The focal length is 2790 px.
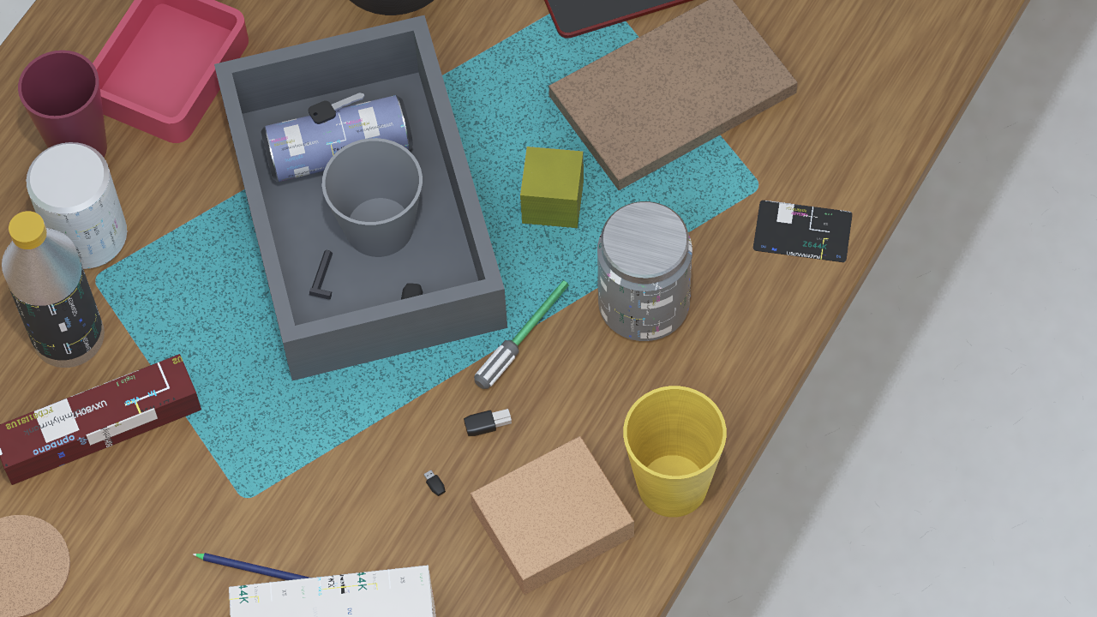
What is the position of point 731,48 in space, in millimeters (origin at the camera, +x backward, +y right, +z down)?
(-2634, 173, -246)

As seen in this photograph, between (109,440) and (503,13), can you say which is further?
(503,13)

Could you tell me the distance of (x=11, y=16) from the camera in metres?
3.535

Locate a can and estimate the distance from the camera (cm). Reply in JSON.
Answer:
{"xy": [79, 200], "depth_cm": 246.9}

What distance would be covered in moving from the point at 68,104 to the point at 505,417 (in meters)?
0.517

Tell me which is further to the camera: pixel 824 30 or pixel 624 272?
pixel 824 30

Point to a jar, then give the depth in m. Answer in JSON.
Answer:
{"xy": [644, 271], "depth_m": 2.409}

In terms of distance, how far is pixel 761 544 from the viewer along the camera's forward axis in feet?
10.410

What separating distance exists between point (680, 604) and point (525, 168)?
2.546 ft

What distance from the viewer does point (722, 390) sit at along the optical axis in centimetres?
248.9

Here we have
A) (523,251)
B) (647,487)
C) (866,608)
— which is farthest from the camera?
(866,608)

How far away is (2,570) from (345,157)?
0.477m

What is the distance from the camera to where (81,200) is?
8.100 feet

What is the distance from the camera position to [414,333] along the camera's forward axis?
8.156 feet

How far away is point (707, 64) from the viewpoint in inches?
103.37

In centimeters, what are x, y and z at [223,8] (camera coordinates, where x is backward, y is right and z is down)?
(-265.1, -30.9, -28.6)

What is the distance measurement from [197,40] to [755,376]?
0.636 m

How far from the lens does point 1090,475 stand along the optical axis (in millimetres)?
3203

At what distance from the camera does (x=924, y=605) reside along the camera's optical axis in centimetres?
313.4
